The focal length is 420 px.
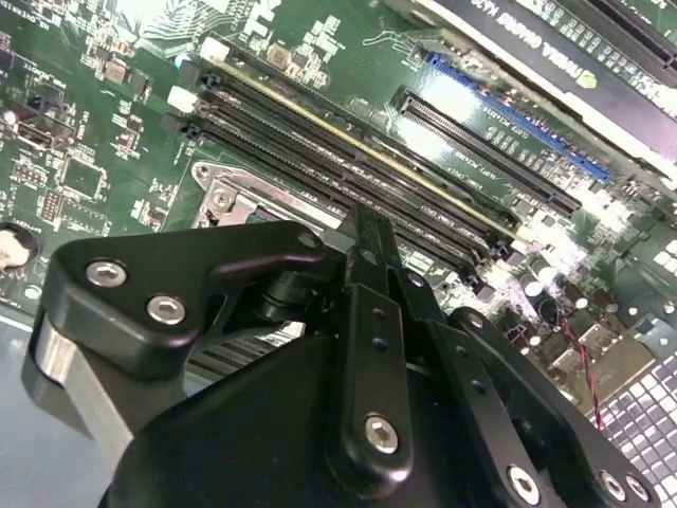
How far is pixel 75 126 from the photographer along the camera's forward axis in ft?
0.575

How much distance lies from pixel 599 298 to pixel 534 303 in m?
0.031

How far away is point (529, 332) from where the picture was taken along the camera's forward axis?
21.4 centimetres

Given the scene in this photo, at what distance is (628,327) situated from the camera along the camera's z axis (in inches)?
7.95

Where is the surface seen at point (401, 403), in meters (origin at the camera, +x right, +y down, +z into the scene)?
(0.011, 0.026, 0.070)

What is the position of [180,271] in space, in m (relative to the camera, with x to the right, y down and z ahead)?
(-0.030, 0.004, 0.080)

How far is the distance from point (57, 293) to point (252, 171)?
4.94 inches

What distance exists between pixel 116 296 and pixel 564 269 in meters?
0.204

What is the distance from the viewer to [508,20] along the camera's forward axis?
94mm

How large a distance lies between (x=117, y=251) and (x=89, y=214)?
5.55 inches

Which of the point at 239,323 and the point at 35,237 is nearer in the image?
the point at 239,323

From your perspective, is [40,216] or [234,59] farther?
[40,216]

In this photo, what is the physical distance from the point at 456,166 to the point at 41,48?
0.569 ft

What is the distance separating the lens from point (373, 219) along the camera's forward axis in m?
0.152

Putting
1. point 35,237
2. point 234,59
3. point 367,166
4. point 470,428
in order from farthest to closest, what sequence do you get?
1. point 35,237
2. point 367,166
3. point 234,59
4. point 470,428

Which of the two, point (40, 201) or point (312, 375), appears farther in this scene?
point (40, 201)

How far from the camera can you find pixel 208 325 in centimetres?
9.4

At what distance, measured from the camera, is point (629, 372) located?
0.636ft

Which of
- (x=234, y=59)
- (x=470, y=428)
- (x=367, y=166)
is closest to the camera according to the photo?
(x=470, y=428)

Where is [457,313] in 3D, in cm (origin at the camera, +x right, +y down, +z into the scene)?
(3.4, 1.8, 12.0)

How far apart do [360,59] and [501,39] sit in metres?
0.077

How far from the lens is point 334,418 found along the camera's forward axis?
0.214ft

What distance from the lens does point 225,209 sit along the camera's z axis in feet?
0.611
